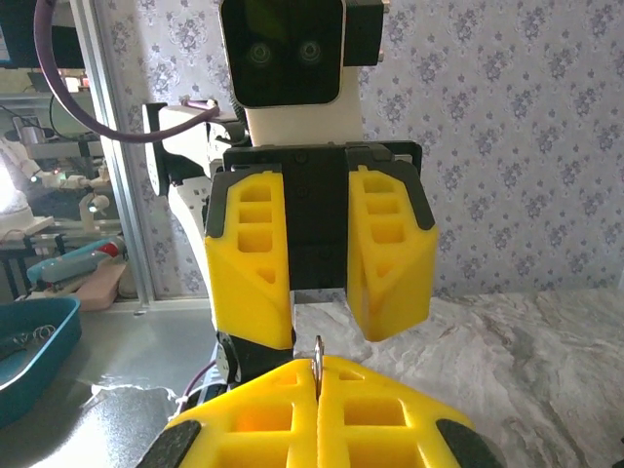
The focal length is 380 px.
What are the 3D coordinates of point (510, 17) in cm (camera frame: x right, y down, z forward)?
(33.1, -36.5, 63.2)

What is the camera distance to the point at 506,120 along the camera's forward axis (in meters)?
0.691

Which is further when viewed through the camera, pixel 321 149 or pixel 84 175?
pixel 84 175

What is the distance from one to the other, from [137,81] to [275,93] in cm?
61.1

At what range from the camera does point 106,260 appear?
90.6cm

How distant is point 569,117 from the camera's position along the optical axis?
2.273 feet

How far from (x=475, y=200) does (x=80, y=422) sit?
2.417 feet

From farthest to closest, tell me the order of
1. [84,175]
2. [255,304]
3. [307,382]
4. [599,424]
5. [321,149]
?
[84,175], [599,424], [321,149], [255,304], [307,382]

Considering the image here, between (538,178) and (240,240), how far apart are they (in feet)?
2.535

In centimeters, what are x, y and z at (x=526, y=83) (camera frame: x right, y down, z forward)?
(37.9, -26.8, 66.9)

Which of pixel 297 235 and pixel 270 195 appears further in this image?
pixel 297 235

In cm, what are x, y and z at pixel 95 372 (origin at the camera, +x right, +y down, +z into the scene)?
(-33.4, 21.2, 57.7)

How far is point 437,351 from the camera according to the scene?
1.948 feet

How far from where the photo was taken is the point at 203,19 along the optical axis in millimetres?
621

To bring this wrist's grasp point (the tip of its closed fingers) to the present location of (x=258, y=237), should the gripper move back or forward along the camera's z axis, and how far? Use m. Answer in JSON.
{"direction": "forward", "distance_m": 0.027}

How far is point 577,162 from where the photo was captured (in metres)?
0.723

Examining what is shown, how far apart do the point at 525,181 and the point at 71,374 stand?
85.4cm

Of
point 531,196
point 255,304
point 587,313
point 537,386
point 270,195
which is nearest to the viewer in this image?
point 255,304

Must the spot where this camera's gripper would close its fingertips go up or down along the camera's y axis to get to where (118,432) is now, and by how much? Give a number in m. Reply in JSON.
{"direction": "down", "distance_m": 0.213}

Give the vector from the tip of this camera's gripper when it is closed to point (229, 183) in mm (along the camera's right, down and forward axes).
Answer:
(-32, -54, 48)

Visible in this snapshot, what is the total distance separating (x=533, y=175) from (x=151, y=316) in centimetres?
78.1

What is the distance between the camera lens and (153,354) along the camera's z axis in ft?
2.017

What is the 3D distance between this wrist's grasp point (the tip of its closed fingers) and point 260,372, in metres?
0.360

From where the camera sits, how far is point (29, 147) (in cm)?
79.4

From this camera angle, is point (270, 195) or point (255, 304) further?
point (270, 195)

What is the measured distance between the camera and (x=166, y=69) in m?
0.647

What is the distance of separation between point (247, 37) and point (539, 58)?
704 mm
